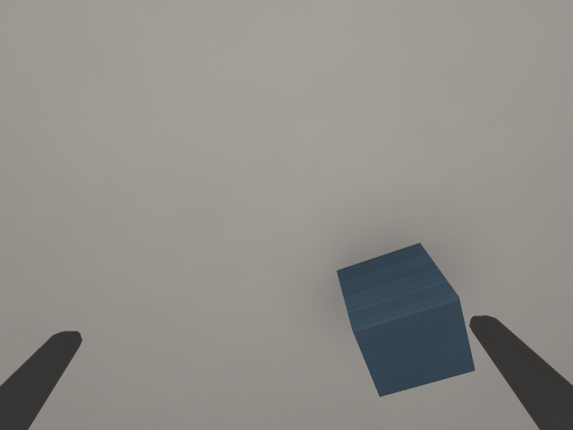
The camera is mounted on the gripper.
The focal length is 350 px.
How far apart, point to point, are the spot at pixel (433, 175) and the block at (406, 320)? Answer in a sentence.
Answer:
The actual distance between the spot at pixel (433, 175) and the block at (406, 320) is close to 2.4 inches.
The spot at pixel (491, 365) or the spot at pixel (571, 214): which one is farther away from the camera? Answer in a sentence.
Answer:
Between the spot at pixel (491, 365) and the spot at pixel (571, 214), the one lying at greater depth is the spot at pixel (491, 365).
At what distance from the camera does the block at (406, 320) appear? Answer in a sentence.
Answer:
In this image, the depth of the block at (406, 320) is roughly 5.1 inches.
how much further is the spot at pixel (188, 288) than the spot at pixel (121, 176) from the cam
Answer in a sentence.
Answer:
The additional distance from the camera to the spot at pixel (188, 288), beyond the spot at pixel (121, 176), is 1.0 inches.
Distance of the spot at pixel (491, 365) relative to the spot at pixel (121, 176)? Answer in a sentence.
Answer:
The Euclidean distance from the spot at pixel (121, 176) to the spot at pixel (491, 365) measures 8.5 inches.
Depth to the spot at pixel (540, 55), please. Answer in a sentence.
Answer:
From the lens, the spot at pixel (540, 55) is about 5.1 inches away.
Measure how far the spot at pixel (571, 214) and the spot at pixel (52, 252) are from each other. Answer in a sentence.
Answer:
The distance of the spot at pixel (571, 214) from the spot at pixel (52, 252) is about 9.2 inches.
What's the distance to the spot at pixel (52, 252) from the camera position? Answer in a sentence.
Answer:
From the lens, the spot at pixel (52, 252) is about 6.3 inches away.
